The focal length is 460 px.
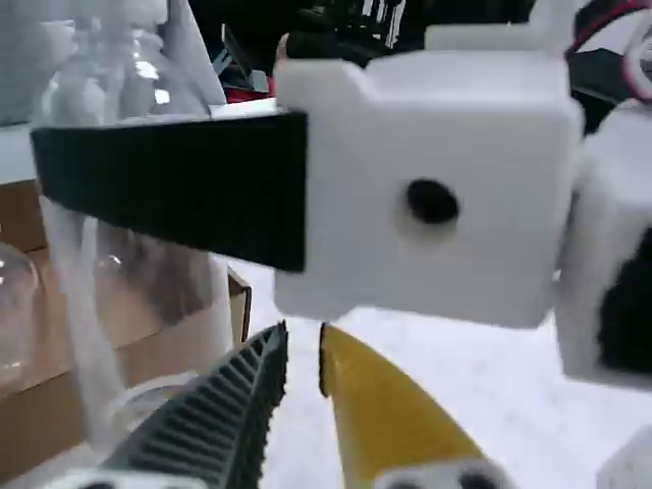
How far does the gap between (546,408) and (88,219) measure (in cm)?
27.5

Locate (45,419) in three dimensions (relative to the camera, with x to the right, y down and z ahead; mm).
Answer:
(-114, 70, 187)

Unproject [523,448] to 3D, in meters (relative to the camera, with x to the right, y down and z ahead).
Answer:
(0.108, 0.112, 0.254)

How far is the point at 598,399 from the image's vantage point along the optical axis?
0.293 m

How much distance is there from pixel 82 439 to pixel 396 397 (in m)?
0.173

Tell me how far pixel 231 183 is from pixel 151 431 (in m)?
0.049

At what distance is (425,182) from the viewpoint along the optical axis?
6.5 cm

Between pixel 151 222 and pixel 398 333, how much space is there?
239 millimetres

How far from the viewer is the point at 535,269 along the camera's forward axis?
0.064m

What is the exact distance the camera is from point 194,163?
0.078 m

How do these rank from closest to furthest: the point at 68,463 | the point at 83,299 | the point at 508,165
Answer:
1. the point at 508,165
2. the point at 83,299
3. the point at 68,463

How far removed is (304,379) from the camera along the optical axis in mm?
255

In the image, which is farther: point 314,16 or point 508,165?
point 314,16

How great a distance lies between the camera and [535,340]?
32.3 centimetres

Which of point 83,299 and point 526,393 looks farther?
point 526,393

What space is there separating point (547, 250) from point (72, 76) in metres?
0.106

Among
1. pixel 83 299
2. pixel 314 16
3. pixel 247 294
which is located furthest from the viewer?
pixel 314 16

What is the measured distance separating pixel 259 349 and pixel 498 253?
0.068 m

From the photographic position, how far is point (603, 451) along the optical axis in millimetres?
260

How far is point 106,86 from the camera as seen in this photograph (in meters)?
0.108

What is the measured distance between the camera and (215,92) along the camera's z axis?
0.518 m

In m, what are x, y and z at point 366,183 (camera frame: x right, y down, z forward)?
(0.006, -0.009, 0.068)

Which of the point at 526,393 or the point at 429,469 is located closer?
the point at 429,469
